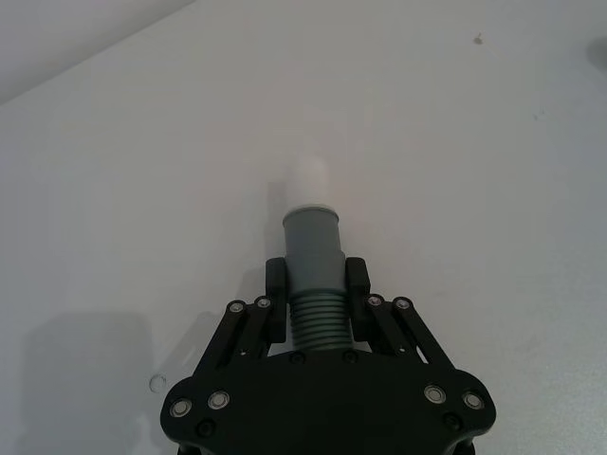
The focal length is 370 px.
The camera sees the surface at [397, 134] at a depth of 0.199 meters.
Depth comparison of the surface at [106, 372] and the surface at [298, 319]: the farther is the surface at [106, 372].
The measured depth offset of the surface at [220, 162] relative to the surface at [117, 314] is 0.031 meters.
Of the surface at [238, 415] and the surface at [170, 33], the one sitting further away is the surface at [170, 33].
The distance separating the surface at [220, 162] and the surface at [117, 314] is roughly 0.097 meters.
